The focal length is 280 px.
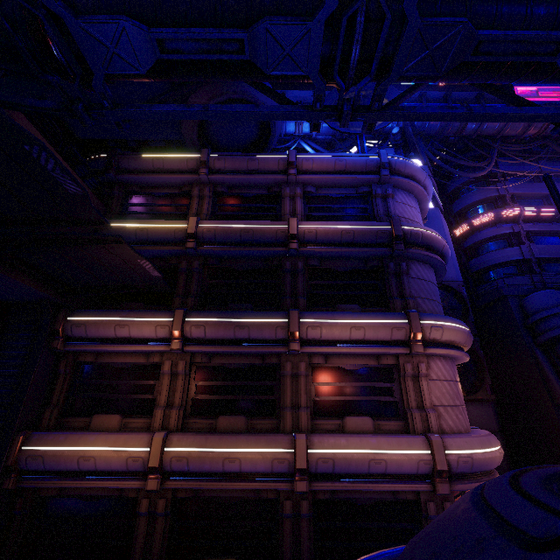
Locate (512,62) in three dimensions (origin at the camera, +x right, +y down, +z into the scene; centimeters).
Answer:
(409, -383, 493)

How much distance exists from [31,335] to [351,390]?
1340 centimetres

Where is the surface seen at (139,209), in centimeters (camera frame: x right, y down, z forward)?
(-779, -391, 1554)

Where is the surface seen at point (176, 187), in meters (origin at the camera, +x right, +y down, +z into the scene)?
(-5.92, -5.27, 15.98)

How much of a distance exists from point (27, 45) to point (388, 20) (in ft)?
19.4

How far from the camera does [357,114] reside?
5.32 m

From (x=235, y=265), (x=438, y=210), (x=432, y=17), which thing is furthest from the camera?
(x=438, y=210)

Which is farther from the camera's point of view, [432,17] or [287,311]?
[287,311]

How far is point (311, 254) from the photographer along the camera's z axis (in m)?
13.6

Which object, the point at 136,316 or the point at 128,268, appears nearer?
the point at 128,268

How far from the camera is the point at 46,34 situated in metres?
4.52

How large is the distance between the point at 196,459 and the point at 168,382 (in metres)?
3.19

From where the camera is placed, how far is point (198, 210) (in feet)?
49.6

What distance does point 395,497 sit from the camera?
10.2 metres

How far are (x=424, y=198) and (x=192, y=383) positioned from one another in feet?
53.1

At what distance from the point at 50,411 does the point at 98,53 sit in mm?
12477

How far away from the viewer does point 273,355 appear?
12.1 m

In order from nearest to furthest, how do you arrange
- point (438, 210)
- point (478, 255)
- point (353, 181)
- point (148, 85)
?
1. point (353, 181)
2. point (148, 85)
3. point (438, 210)
4. point (478, 255)

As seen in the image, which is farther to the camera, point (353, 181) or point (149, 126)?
point (149, 126)

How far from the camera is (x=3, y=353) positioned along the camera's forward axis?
36.7 feet

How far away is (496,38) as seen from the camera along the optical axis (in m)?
4.29

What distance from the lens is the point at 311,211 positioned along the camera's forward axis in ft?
50.9

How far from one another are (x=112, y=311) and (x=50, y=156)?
8023mm
